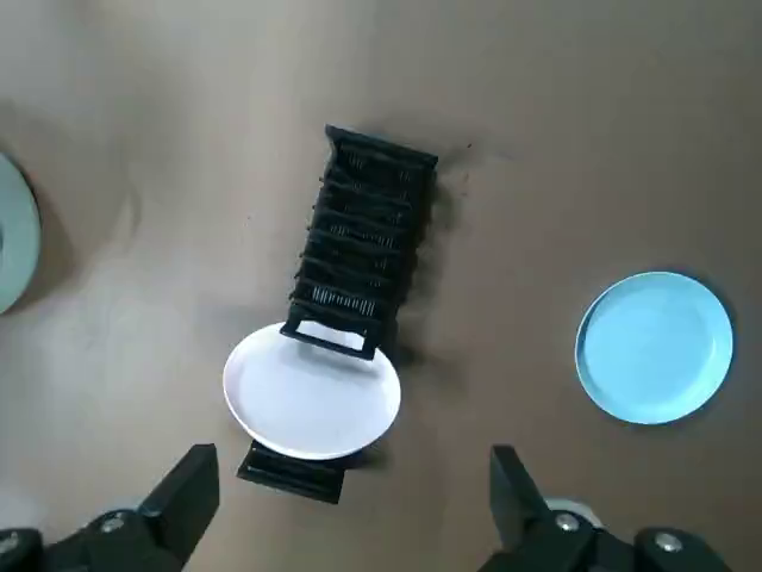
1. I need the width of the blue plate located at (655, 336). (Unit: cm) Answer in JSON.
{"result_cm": 18.4}
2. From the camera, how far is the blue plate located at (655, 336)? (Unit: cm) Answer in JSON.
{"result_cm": 55.4}
